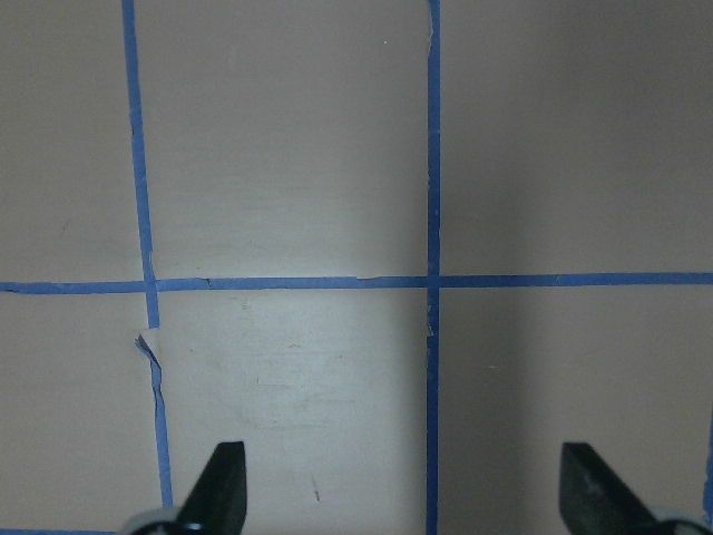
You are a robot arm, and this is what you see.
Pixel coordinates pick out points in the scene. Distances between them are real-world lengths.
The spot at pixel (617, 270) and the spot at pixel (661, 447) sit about 16 cm from each other.
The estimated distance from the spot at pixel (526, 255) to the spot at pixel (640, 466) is 21 cm.
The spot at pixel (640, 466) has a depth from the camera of 45 cm.
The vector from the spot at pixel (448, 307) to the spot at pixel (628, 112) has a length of 21 cm.
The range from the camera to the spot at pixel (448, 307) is 44 cm.
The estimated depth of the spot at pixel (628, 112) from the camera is 41 cm.
